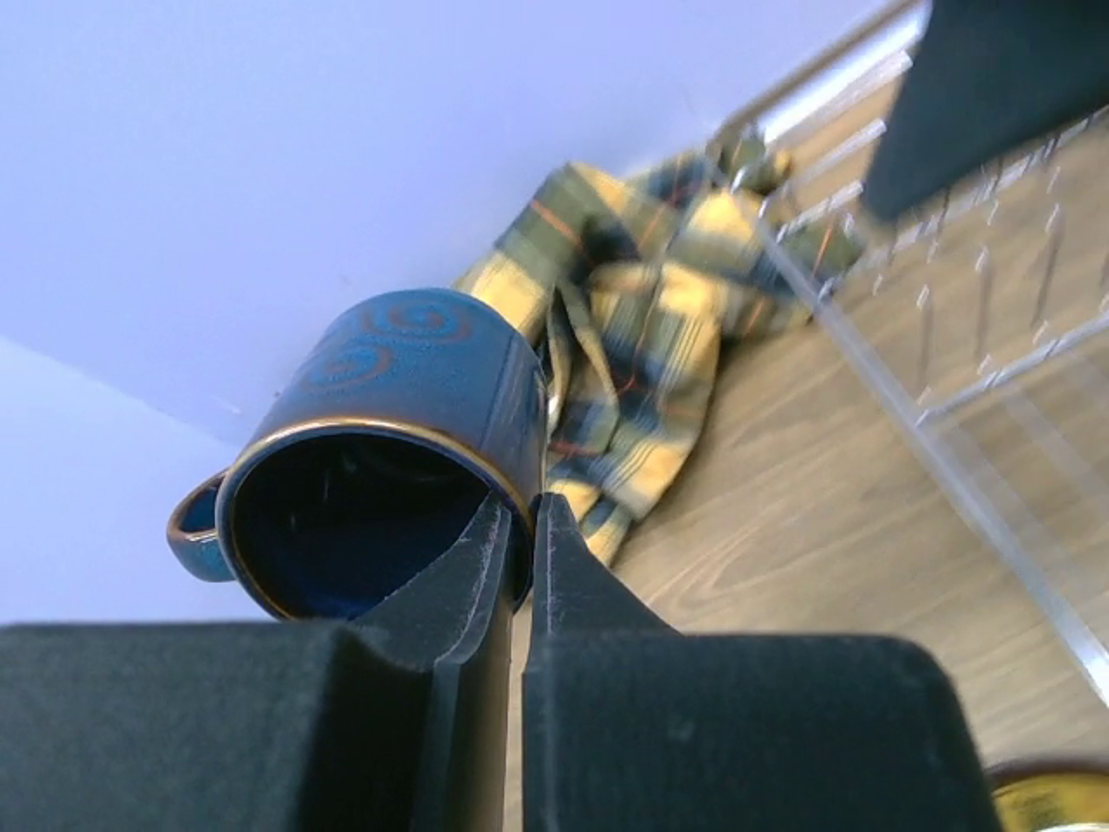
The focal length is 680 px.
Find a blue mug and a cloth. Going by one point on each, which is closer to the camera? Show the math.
Blue mug: at (409, 416), depth ≈ 12.5 cm
Cloth: at (626, 276), depth ≈ 48.4 cm
Depths: 12.5 < 48.4
Answer: blue mug
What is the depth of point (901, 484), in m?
0.362
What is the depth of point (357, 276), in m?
0.567
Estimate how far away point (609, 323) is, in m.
0.482
